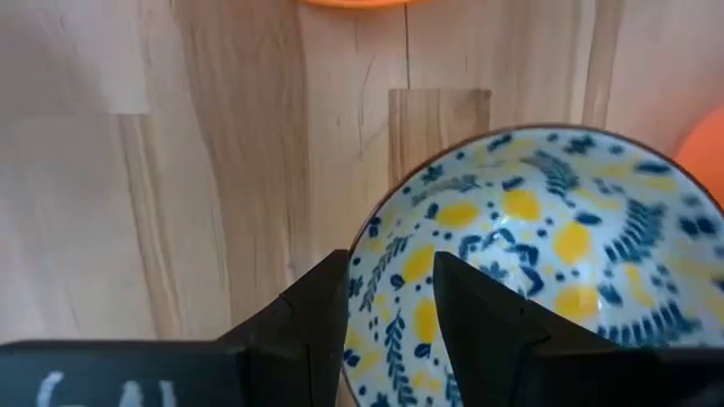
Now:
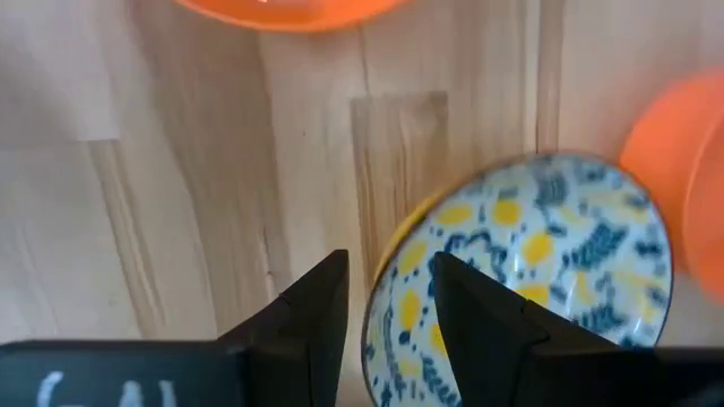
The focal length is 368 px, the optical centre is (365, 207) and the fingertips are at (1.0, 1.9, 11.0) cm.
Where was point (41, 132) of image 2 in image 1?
[70, 102]
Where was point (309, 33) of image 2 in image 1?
[352, 9]
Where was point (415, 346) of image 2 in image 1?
[437, 360]
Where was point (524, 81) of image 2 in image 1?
[571, 84]
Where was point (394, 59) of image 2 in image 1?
[438, 47]
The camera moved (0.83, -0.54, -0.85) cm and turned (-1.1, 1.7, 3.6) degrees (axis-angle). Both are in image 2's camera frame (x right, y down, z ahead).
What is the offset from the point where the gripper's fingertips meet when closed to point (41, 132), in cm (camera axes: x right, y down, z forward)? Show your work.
Match in image 1: (70, 102)
Lens distortion: small
Without the rotation = (70, 102) rotated by (1.1, -1.7, -3.6) degrees = (43, 111)
Shift in y = 111 − 132 = -21 px
Pixels from centre = 111 − 207 = -96 px
Depth = (focal length × move down − pixels from centre × move ahead) ÷ shift = (368 × (-0.54) − (-96) × (-0.85)) ÷ (-21) = (-198.72 − 81.6) ÷ (-21) = -280.32 ÷ (-21) = 13.3 cm
Right of the camera ≈ -11.9 cm
Down from the camera ≈ -2.8 cm
Offset = (right, down, depth) − fingertips = (-11.9, -2.8, 13.3) − (1.0, 1.9, 11.0) = (-12.9, -4.7, 2.3) cm
Would the fingertips close on that exact spot? no
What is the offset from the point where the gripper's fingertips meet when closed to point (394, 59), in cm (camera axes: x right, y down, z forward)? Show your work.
Match in image 1: (438, 47)
Lens distortion: small
Without the rotation = (438, 47) rotated by (1.1, -1.7, -3.6) degrees = (417, 35)
Shift in y = 35 − 59 = -24 px
Pixels from centre = 35 − 207 = -172 px
Depth = (focal length × move down − pixels from centre × move ahead) ÷ shift = (368 × (-0.54) − (-172) × (-0.85)) ÷ (-24) = (-198.72 − 146.2) ÷ (-24) = -344.92 ÷ (-24) = 14.4 cm
Right of the camera = (x − centre x) × depth ÷ focal length = (394 − 365) × 14.4 ÷ 368 = 1.1 cm
Down from the camera = (y − centre y) × depth ÷ focal length = (59 − 207) × 14.4 ÷ 368 = -5.8 cm
Offset = (right, down, depth) − fingertips = (1.1, -5.8, 14.4) − (1.0, 1.9, 11.0) = (0.1, -7.7, 3.4) cm
Would the fingertips close on that exact spot? no
